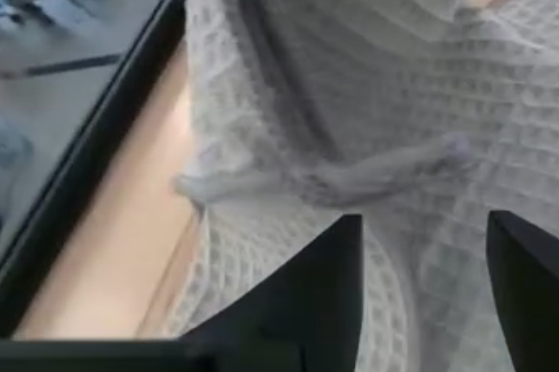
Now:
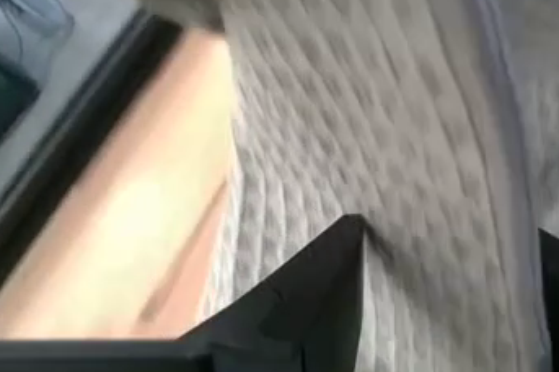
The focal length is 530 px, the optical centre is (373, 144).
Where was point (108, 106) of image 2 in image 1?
[42, 252]
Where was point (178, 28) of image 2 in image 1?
[103, 167]
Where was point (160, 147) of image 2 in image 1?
[92, 285]
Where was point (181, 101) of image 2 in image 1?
[109, 238]
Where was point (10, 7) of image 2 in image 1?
out of view
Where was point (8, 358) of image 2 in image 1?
on the gripper
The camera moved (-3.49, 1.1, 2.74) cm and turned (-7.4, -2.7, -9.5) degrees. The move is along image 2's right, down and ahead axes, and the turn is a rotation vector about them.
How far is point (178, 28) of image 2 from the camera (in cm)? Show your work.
Same point in image 1: (103, 167)
Lens distortion: small
Without the rotation = (103, 167) rotated by (7.4, 2.7, 9.5) degrees = (137, 57)
Parallax in x = 137 − 178 = -41 px
Pixels from centre = 137 − 373 = -236 px
Depth = (focal length × move right − pixels from centre × move ahead) / parallax = (530 × (-3.49) − (-236) × 2.74) / (-41) = (-1849.7 − (-646.64)) / (-41) = -1203.06 / (-41) = 29.3 cm
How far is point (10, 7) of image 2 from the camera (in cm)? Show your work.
Same point in image 1: out of view, so can't triangulate
Depth by eye ≈ 252.5 cm
